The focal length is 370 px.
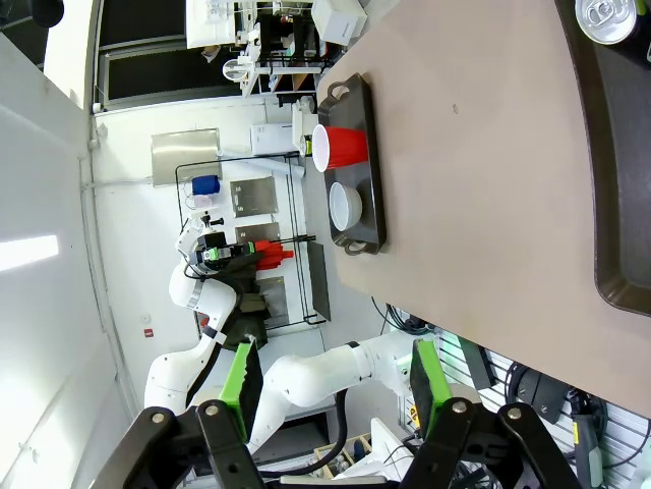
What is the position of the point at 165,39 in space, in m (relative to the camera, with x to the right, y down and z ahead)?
(-1.826, -2.356, 3.324)

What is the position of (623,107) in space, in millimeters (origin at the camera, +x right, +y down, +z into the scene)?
(274, -136, 249)

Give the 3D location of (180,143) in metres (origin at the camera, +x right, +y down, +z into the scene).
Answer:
(-1.583, -1.156, 3.567)

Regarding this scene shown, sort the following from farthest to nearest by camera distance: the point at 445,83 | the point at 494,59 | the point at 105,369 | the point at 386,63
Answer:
the point at 105,369 > the point at 386,63 > the point at 445,83 > the point at 494,59

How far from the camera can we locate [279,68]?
2361mm

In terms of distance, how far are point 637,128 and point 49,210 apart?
347.1 cm

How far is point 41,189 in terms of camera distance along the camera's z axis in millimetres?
2322

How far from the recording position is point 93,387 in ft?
9.314

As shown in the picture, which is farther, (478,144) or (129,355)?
(129,355)

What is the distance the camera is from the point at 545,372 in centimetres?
39.8

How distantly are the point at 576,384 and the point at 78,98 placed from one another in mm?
4184

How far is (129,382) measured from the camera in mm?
3742

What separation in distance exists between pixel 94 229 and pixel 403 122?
372.5 centimetres

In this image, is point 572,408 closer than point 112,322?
Yes

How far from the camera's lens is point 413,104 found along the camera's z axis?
591 mm

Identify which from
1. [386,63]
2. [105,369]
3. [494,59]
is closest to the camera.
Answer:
[494,59]

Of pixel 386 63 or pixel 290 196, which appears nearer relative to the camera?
pixel 386 63

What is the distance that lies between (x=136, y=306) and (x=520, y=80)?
163.29 inches

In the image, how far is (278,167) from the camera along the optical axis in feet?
12.786

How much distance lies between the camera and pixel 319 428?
4.624m

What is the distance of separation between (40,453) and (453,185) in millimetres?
2924

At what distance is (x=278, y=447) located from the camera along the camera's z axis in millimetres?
4128

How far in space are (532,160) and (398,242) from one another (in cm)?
37.2
